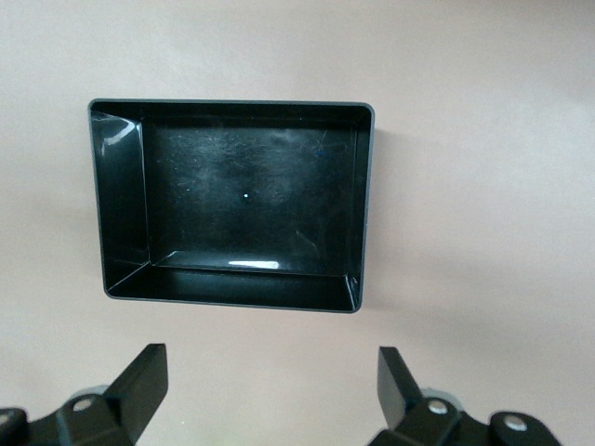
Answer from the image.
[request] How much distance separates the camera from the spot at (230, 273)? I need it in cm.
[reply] The depth is 51.7cm.
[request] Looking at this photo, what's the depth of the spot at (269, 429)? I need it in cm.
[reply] About 58.9cm.
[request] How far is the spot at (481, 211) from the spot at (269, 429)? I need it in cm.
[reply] About 47.5cm apart.
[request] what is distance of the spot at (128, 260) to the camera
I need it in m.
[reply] 0.476m.
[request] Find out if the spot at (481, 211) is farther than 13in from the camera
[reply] Yes
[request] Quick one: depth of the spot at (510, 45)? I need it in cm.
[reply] It's roughly 44.3cm from the lens.
